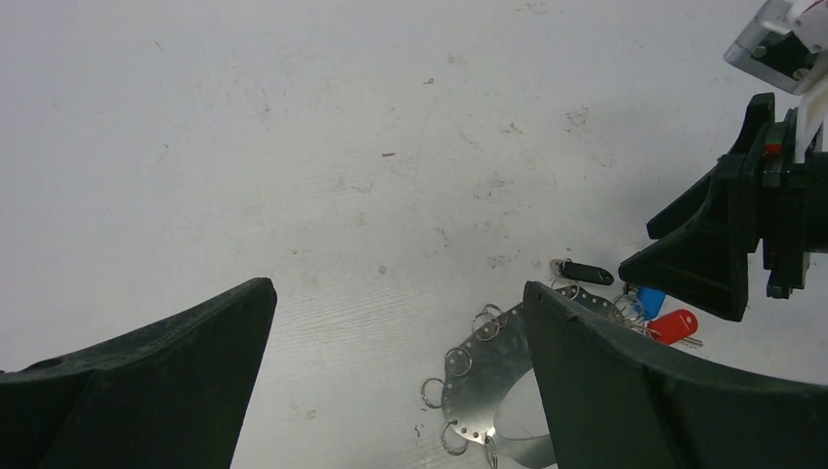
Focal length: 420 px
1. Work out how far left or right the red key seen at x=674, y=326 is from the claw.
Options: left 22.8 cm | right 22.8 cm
right 22.8 cm
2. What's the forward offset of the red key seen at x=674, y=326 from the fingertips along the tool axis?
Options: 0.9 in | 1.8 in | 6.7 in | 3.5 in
3.5 in
